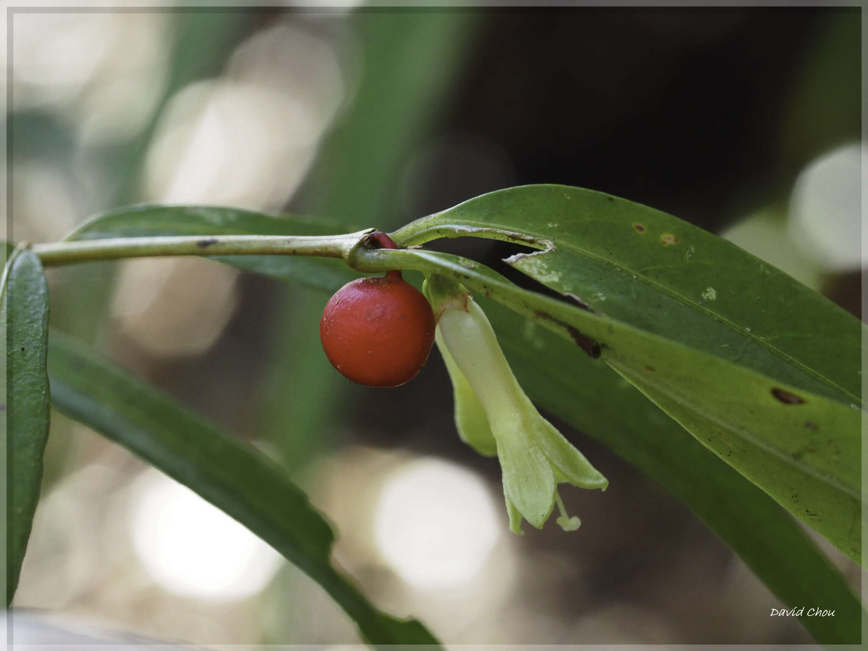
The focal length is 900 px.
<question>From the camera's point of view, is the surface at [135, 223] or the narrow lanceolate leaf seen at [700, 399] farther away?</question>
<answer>The surface at [135, 223].</answer>
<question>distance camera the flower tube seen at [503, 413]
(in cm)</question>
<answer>5.1 cm.</answer>
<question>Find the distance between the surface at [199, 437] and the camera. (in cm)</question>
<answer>7.5 cm.</answer>
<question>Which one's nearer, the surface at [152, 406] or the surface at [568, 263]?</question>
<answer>The surface at [568, 263].</answer>
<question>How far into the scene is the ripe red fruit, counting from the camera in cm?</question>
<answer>4.8 cm.</answer>
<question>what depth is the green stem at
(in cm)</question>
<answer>5.3 cm.</answer>
